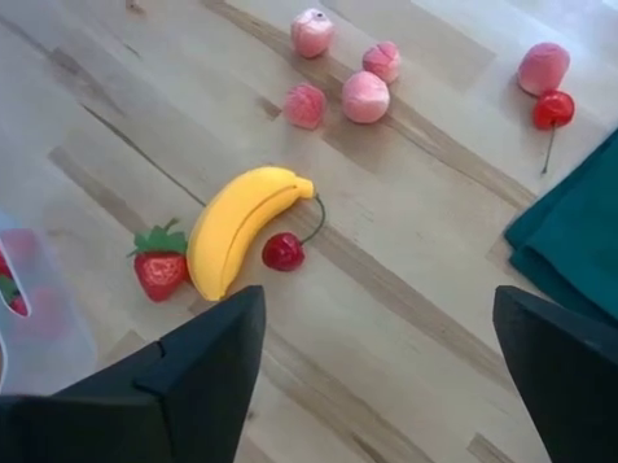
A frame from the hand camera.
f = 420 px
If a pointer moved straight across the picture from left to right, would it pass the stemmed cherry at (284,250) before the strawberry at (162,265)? no
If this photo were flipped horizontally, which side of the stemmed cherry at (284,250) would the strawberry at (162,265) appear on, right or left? right
